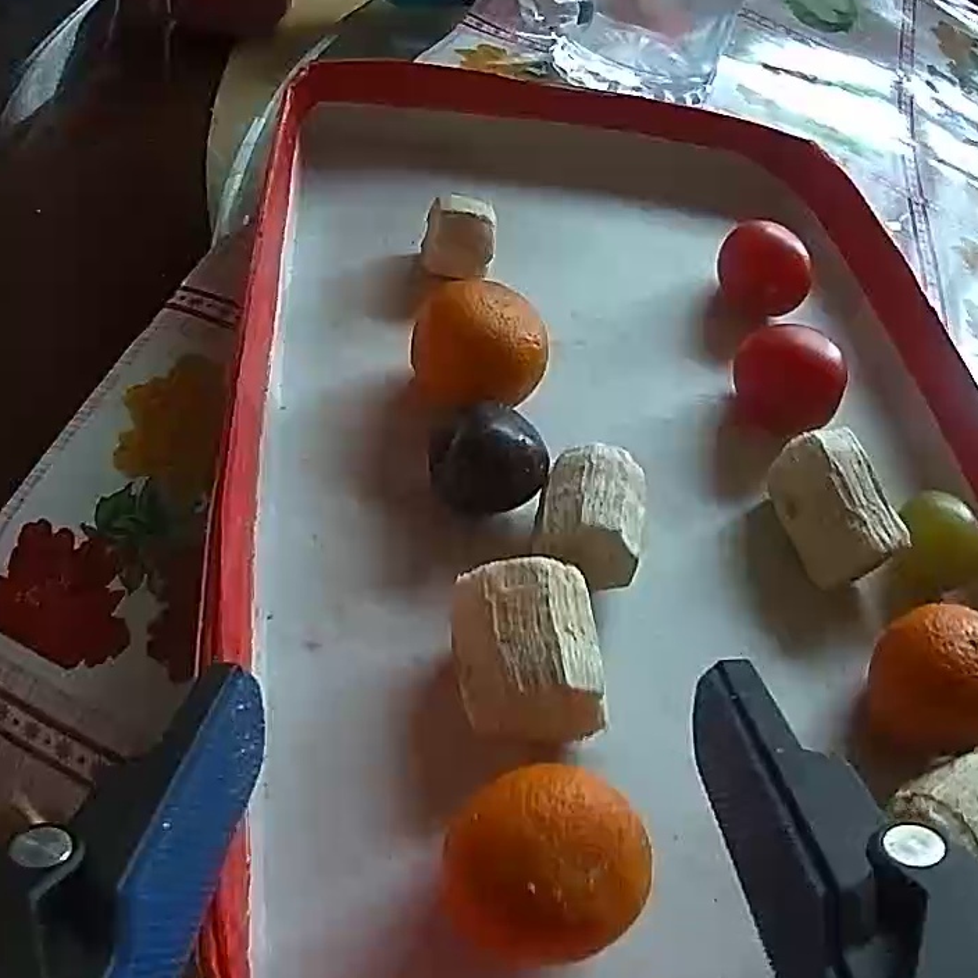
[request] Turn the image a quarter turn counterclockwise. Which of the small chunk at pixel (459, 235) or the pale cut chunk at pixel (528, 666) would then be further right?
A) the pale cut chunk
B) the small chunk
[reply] A
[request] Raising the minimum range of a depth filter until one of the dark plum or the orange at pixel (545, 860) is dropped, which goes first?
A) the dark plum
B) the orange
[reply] B
